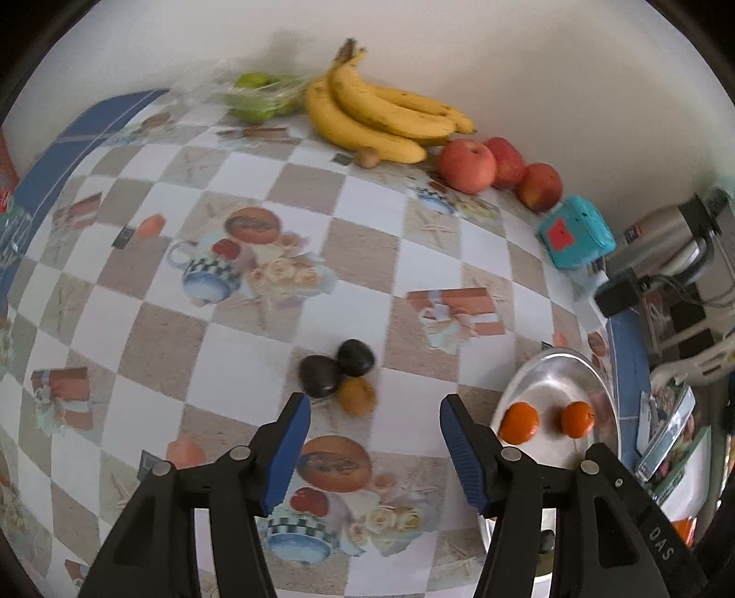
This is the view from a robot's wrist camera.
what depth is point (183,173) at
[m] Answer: 0.213m
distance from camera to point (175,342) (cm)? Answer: 16.8cm
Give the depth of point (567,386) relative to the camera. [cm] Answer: 25.0cm
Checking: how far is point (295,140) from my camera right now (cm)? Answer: 27.2cm
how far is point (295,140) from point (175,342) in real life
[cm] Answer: 25.6cm
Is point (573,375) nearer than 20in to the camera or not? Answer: yes
